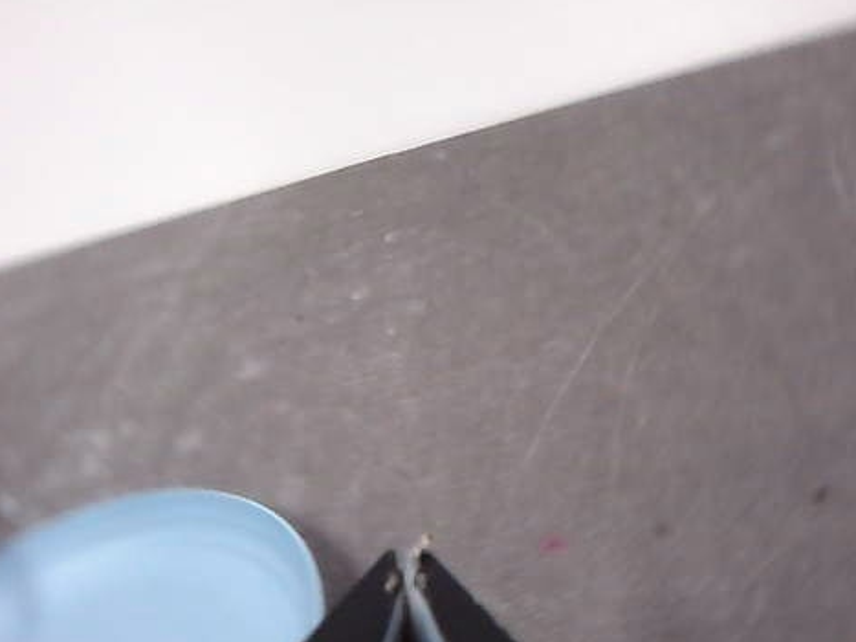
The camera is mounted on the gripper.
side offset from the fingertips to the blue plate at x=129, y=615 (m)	0.110 to the left
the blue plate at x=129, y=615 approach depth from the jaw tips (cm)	16.3
